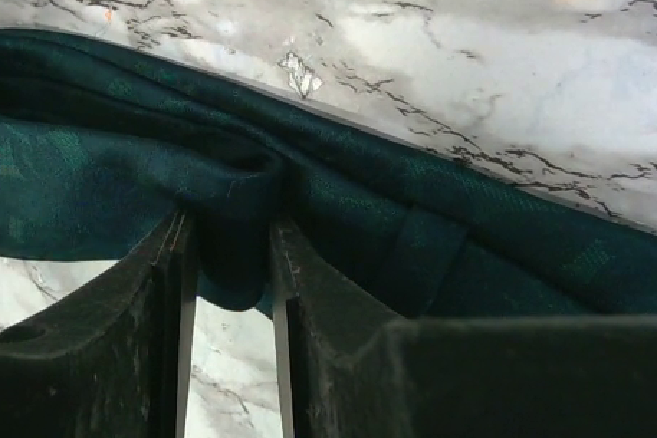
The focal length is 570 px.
Moving straight along its axis, the tool tip reaches the level of the fabric at (65, 141) after 0.4 inches.
I need to move sideways to line up with the fabric at (65, 141), and the move is 1.6 inches to the left.
